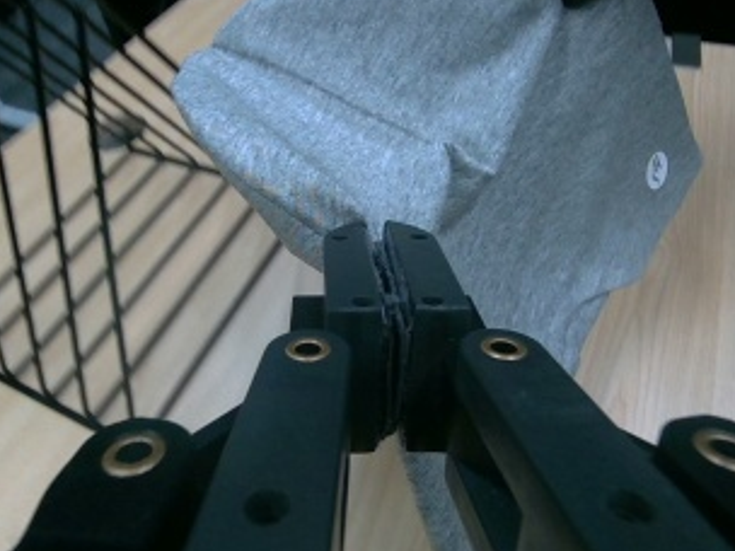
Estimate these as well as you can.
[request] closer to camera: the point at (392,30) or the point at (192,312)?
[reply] The point at (392,30).
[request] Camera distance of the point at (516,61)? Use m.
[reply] 0.186m.
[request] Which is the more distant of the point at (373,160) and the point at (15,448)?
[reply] The point at (15,448).
